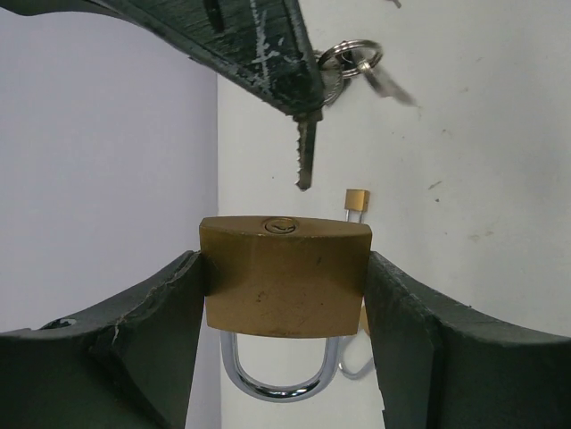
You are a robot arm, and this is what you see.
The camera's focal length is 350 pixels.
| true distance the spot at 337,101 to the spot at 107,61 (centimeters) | 49.3 |
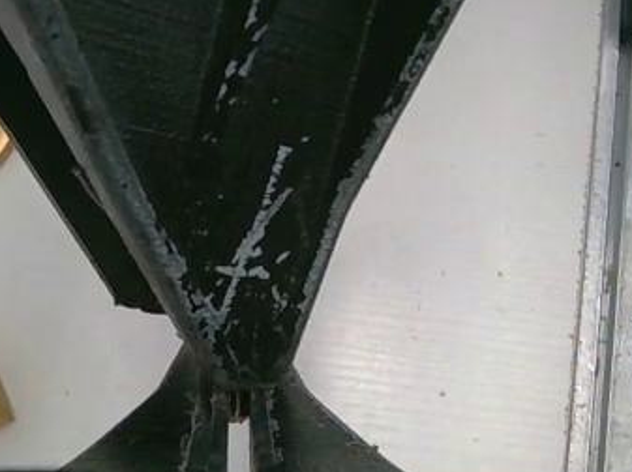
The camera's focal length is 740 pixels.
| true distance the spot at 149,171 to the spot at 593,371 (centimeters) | 34.9 |
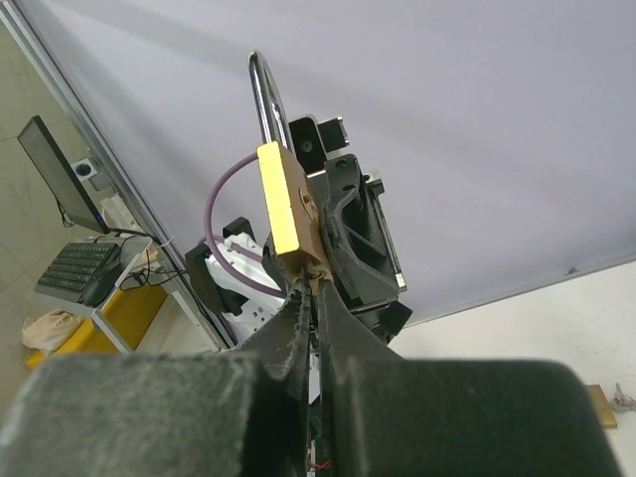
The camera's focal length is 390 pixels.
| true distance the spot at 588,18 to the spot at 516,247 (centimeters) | 44.5 |
